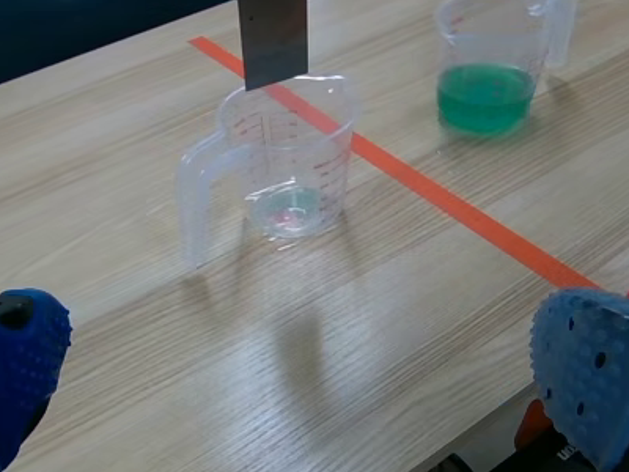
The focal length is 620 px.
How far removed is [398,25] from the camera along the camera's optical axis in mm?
698

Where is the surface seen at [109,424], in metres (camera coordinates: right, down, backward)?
(-0.116, 0.106, -0.333)

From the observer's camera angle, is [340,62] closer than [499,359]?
No

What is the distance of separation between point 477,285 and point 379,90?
0.842 ft

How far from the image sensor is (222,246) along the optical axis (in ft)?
1.45

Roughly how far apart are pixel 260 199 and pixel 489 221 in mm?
163

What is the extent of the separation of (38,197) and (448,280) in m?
0.33

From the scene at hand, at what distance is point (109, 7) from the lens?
74.2 centimetres

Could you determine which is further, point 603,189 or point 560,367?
point 603,189

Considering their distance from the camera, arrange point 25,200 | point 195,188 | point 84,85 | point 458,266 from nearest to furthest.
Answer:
1. point 195,188
2. point 458,266
3. point 25,200
4. point 84,85

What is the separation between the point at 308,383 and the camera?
1.149 ft

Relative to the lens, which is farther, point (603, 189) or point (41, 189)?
point (41, 189)

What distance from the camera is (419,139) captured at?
532 mm

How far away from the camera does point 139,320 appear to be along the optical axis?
391 millimetres

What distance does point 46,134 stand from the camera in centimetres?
57.0

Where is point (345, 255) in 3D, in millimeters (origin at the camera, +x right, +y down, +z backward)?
(20, 14, -430)

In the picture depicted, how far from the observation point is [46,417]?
0.34m

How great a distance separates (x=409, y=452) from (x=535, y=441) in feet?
0.94

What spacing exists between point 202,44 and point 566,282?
0.47 metres

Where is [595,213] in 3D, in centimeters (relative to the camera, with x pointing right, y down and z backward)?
(19.4, -1.5, -45.1)

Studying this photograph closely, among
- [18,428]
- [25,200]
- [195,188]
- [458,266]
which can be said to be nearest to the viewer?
[18,428]

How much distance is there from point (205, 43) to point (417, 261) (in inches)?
15.95

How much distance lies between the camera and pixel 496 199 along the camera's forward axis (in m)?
0.47
